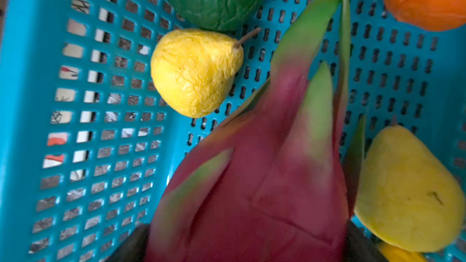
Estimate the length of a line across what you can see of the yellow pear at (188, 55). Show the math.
True size ≈ 5.0 cm
Edges: (159, 41), (233, 78)
Apparent size = sqrt((233 - 159)^2 + (78 - 41)^2) = 83 px
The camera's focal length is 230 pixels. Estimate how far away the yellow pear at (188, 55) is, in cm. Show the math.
Depth = focal length * true size / apparent size = 230 * 5.0 / 83 = 13.9 cm
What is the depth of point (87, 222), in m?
0.144
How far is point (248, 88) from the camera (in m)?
0.181
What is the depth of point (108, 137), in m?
0.145
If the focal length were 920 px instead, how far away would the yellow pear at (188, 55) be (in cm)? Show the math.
Depth = focal length * true size / apparent size = 920 * 5.0 / 83 = 55.4 cm
